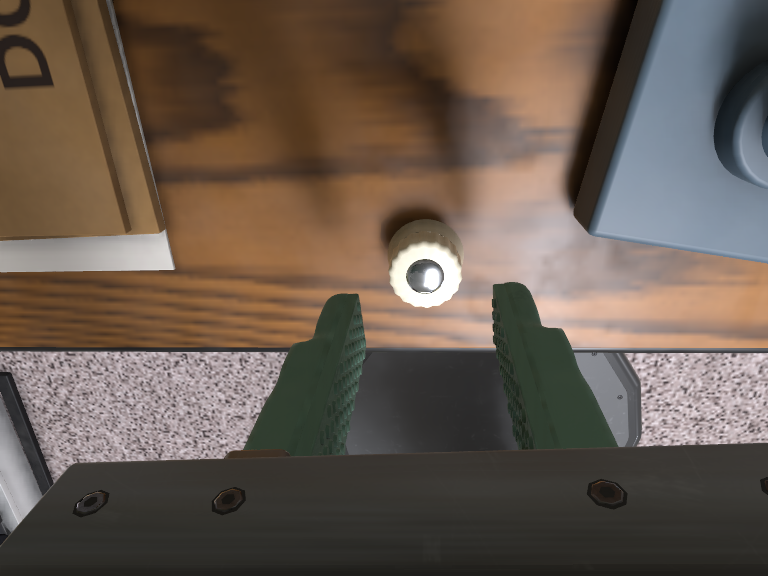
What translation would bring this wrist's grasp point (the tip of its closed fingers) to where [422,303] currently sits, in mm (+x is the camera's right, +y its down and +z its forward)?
(1, -3, 31)

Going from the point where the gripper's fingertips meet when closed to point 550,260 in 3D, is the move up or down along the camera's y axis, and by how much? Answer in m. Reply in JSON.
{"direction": "up", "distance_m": 0.020}

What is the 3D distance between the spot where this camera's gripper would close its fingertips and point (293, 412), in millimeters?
67

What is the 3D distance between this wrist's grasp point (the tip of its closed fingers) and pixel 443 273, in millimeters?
30

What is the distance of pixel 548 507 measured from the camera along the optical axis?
2.53 inches

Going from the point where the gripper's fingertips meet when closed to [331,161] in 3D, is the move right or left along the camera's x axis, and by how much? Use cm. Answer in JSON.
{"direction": "left", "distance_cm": 3.4}

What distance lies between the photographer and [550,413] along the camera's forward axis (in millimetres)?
98

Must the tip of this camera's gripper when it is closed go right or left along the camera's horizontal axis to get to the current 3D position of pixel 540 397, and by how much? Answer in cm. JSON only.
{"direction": "right", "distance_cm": 1.8}

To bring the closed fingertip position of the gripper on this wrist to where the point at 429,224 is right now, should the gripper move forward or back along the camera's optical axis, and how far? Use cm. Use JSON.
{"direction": "forward", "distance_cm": 3.6}

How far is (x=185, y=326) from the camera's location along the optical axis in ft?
0.762

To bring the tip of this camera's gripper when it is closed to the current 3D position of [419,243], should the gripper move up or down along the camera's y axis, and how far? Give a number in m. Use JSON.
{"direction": "up", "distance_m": 0.025}

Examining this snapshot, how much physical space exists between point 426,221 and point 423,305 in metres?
0.033

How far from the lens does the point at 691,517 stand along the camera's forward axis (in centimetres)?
6.1

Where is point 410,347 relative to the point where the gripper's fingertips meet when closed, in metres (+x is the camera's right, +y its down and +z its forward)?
(-0.002, 0.018, 0.065)

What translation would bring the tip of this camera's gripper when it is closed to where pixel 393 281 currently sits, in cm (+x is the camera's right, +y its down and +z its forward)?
(-1.0, -1.1, 2.9)

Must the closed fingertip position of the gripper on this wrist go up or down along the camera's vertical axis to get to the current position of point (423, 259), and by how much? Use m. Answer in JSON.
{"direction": "up", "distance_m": 0.019}

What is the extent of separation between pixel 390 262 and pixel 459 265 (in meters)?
0.027

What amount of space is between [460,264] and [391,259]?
0.027 m

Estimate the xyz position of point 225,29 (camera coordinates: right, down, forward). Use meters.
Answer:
(-0.055, -0.090, 0.179)

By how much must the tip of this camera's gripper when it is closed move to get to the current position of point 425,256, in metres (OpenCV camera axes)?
(0.001, -0.020, 0.023)
